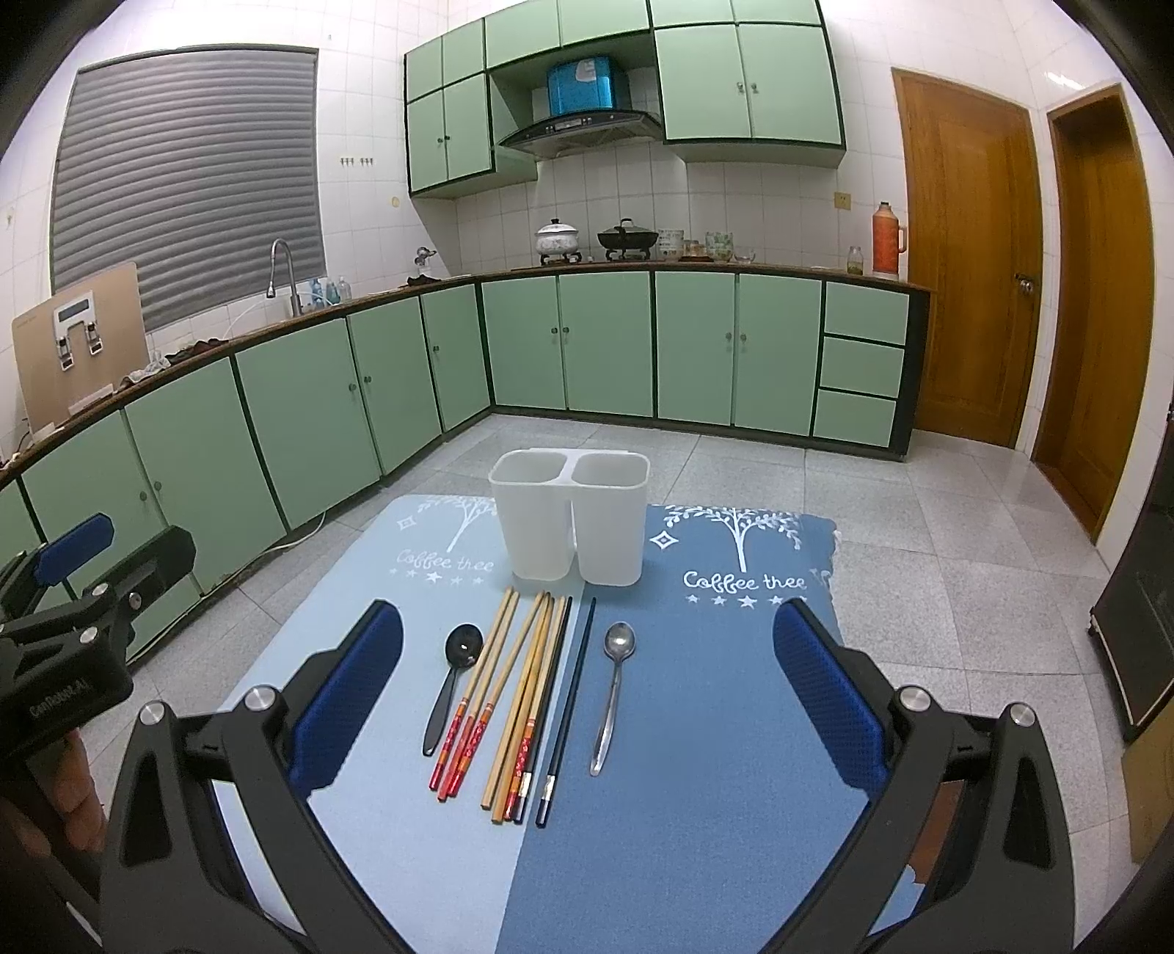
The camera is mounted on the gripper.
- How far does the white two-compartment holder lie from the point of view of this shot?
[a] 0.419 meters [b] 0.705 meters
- a
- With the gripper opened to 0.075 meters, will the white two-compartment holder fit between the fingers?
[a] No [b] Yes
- a
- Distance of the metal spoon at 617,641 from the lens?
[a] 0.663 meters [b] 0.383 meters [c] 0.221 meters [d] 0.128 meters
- b
